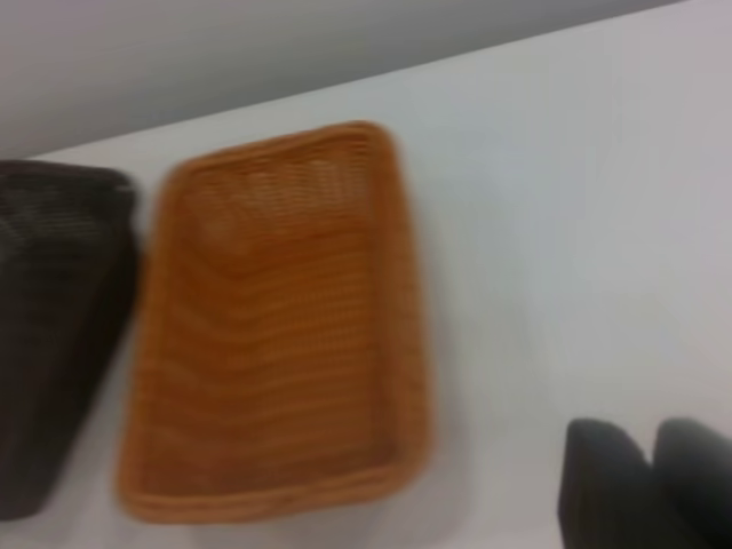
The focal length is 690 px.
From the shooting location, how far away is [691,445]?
0.12m

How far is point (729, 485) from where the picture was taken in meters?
0.10

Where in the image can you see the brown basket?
(280,325)

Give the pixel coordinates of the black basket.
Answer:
(58,332)

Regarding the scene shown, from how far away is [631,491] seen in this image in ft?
0.32

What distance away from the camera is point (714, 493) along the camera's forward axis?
0.351 ft
